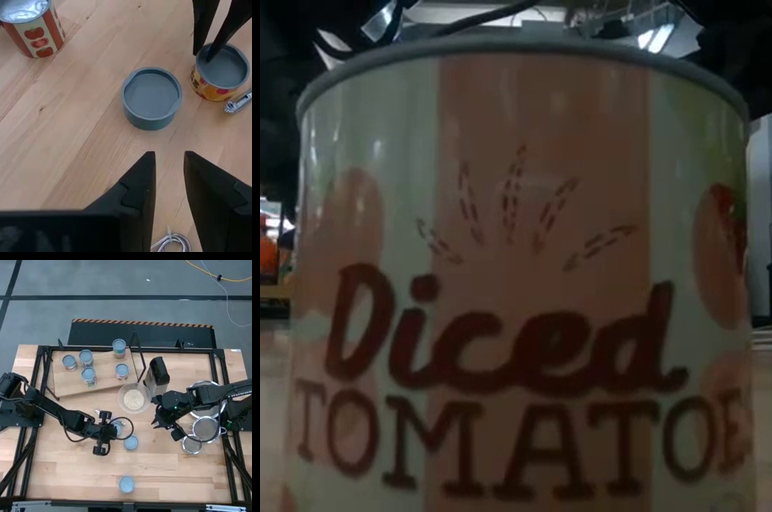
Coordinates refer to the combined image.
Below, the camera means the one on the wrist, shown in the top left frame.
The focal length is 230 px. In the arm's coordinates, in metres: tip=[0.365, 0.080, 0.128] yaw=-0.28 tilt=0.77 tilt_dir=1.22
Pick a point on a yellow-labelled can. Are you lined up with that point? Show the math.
Yellow-labelled can: pixel (221, 70)
Spot straight below the gripper: (151, 196)
Gap right in the picture ≈ 0.079 m
Gap up in the picture ≈ 0.137 m
Picture right, in the arm's axes = (cos(yaw), sin(yaw)) = (cos(-0.28), sin(-0.28)) = (0.961, -0.276)
Picture up, in the arm's axes = (-sin(yaw), cos(yaw)) = (0.276, 0.961)
Move = gap right × picture right + gap up × picture up = 0.079 × (0.961, -0.276) + 0.137 × (0.276, 0.961) = (0.114, 0.110) m
Goal = tip + move = (0.365, 0.080) + (0.114, 0.110) = (0.479, 0.190) m
Distance to move = √(0.114² + 0.110²) = 0.158 m
Lined up (within 0.02 m)? 0.158 ≥ 0.02, so no
